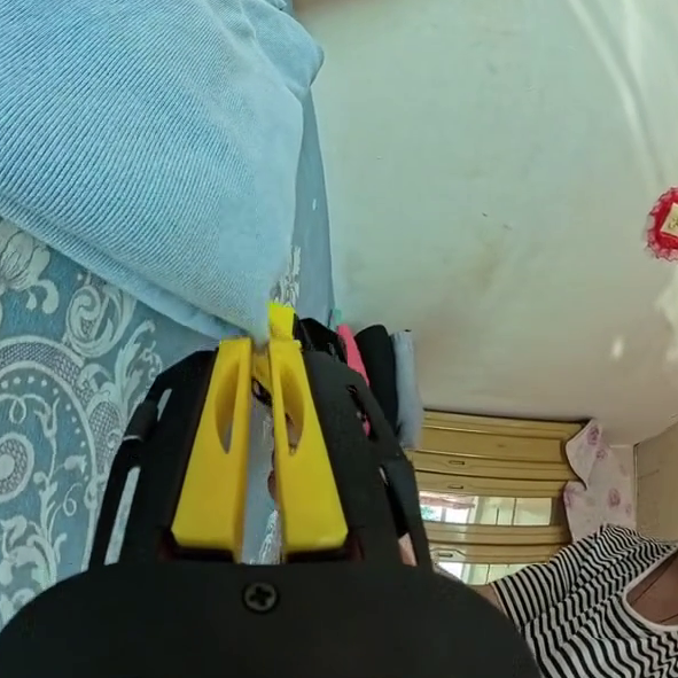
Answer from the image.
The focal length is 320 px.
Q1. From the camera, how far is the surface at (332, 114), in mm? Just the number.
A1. 908

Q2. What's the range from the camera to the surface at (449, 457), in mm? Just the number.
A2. 2708

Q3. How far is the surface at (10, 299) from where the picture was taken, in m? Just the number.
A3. 0.122

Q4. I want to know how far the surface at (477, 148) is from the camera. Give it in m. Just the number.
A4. 0.966

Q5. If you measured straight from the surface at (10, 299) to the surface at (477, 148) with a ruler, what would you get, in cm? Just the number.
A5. 125.4

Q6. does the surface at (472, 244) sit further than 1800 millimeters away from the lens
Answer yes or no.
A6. No

